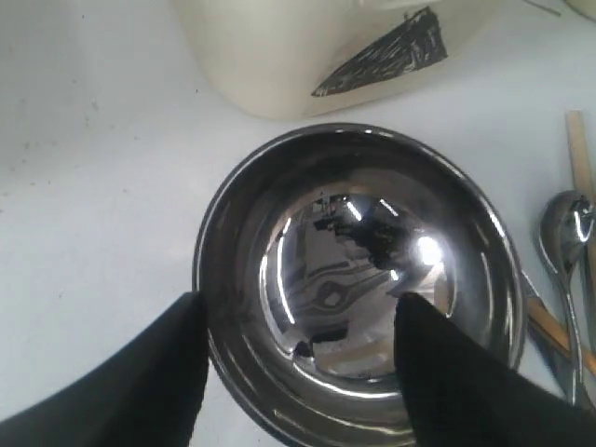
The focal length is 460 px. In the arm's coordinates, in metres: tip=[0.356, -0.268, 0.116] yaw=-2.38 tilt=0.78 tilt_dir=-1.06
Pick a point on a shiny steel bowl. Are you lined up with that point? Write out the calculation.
Shiny steel bowl: at (342, 218)
Spot straight below the gripper: (270, 343)
Error right in the image ~ 0.026 m
Error up in the image ~ 0.047 m
Image right, in the arm's axes = (cos(yaw), sin(yaw)) = (cos(-2.38), sin(-2.38)) = (-0.724, -0.690)
Image up, in the arm's axes = (-sin(yaw), cos(yaw)) = (0.690, -0.724)
Move = error right * image right + error up * image up = 0.026 * (-0.724, -0.690) + 0.047 * (0.690, -0.724) = (0.014, -0.052) m
Target = tip + move = (0.356, -0.268) + (0.014, -0.052) = (0.370, -0.320) m
Length of the move = sqrt(0.014**2 + (-0.052)**2) = 0.054 m
Lined up (within 0.02 m)? 0.054 >= 0.02, so no
